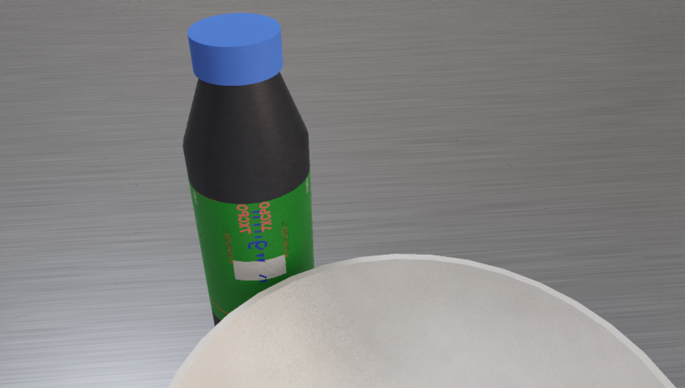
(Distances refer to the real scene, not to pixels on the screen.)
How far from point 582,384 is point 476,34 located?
396 millimetres

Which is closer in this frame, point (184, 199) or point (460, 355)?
point (460, 355)

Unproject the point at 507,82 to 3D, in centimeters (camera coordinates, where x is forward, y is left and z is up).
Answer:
(47.6, -12.5, 8.4)

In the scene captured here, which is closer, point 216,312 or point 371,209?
point 216,312

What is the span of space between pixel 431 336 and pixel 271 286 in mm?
66

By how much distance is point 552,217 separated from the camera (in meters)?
0.34

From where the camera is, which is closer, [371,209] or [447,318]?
[447,318]

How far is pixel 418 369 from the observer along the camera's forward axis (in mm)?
244

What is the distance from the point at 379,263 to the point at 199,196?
0.240 ft

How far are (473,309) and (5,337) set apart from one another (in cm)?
20.0

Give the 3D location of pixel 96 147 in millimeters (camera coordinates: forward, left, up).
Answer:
(402, 157, 30)

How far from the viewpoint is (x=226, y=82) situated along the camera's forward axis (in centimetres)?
19.9

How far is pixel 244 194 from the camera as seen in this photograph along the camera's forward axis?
0.21 meters

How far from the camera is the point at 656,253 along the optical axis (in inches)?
12.43

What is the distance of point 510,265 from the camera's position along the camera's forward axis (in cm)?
30.9

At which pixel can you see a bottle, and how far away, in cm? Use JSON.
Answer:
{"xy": [246, 161], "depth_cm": 20.9}

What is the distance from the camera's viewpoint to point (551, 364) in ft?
0.75

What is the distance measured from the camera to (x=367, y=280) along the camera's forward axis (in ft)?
0.81
